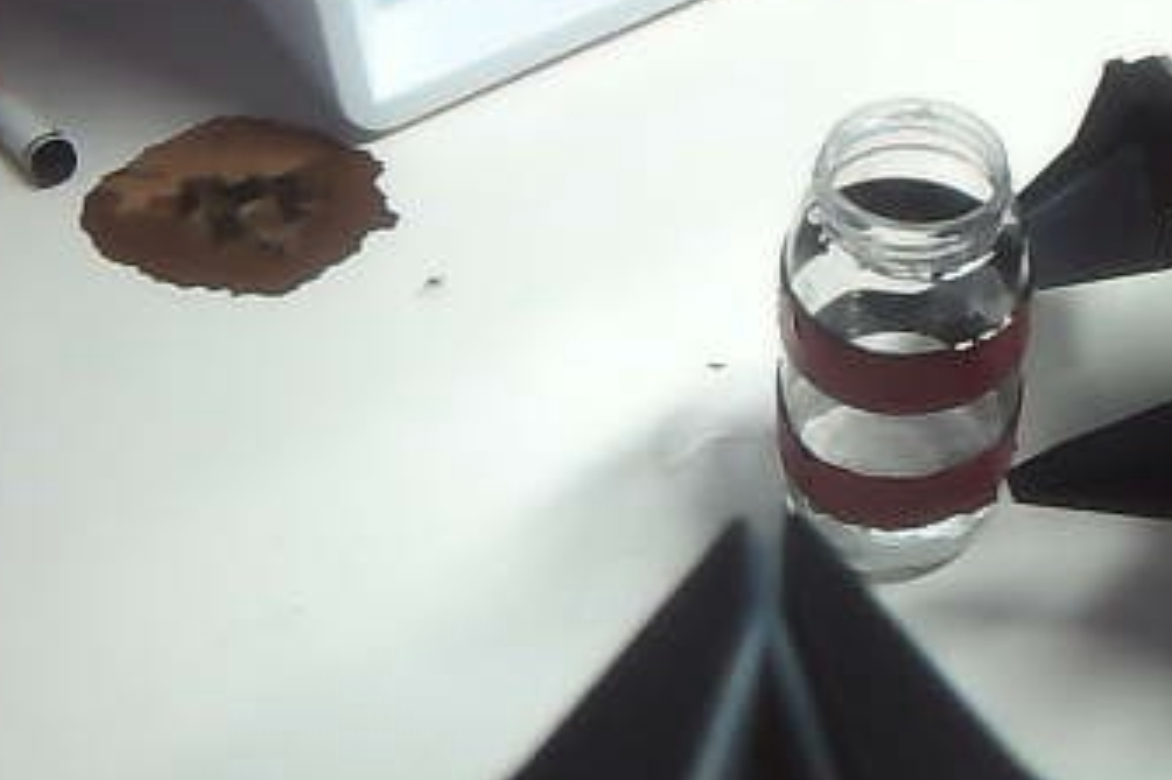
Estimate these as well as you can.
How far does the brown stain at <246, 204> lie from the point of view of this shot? About 21.7 inches from the camera.
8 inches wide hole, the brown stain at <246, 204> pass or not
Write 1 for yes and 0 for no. 1
